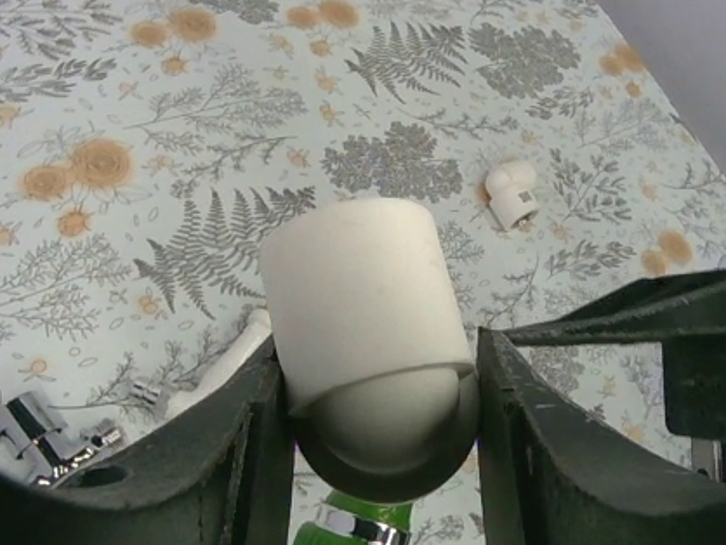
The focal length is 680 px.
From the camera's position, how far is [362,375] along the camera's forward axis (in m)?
0.11

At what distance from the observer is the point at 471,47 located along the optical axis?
0.71 m

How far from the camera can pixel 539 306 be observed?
1.912 ft

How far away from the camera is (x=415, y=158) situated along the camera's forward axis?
618mm

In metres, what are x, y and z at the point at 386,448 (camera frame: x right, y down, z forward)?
(0.004, 0.029, 0.114)

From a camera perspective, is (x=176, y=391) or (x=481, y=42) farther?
(x=481, y=42)

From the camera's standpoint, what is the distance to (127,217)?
0.51m

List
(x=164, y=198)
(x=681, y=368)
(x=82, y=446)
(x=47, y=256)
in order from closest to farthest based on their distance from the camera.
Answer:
(x=681, y=368)
(x=82, y=446)
(x=47, y=256)
(x=164, y=198)

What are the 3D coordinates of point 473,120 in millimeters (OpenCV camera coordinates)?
(109, -150, 663)

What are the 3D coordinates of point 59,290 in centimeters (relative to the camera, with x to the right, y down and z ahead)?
(-20.3, 1.2, 46.8)

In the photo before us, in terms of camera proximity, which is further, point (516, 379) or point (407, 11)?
point (407, 11)

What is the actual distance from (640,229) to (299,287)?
2.035 feet

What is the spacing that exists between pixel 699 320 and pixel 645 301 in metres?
0.04

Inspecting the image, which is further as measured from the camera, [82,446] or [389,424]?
[82,446]

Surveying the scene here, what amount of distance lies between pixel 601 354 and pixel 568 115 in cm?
27.4

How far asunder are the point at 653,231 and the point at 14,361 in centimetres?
57.0

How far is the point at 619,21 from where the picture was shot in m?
0.86

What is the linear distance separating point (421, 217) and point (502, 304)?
0.46 m

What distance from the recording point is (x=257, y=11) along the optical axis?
2.109ft

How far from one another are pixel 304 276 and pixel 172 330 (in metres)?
0.39

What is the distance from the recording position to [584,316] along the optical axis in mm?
242

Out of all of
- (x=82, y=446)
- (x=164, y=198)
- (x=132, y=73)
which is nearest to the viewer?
(x=82, y=446)

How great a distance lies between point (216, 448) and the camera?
87 mm
